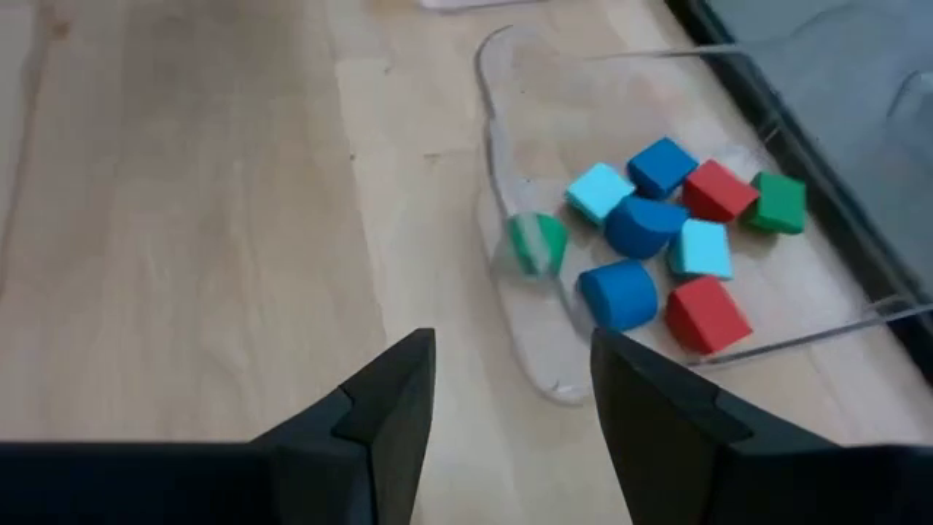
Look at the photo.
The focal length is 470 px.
Prompt: Which direction in the image, down or up, should the blue block at (662, 165) be moved toward the red block at (707, 323)?
(A) up (B) down
Response: (B)

Prompt: Would you say the claw sits to the right of the blue block at (662, 165)?
(A) No (B) Yes
Response: (A)

Prompt: which way do i move the gripper sideways to get away from the red block at (707, 323)?
(A) left (B) right
Response: (A)

Prompt: As pictured, are the gripper fingers to the right or the left of the blue cylinder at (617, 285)?
(A) left (B) right
Response: (A)

Prompt: Would the fingertips stop short of being level with the blue cylinder if the gripper moved 30 cm the way it points?
(A) No (B) Yes
Response: (A)

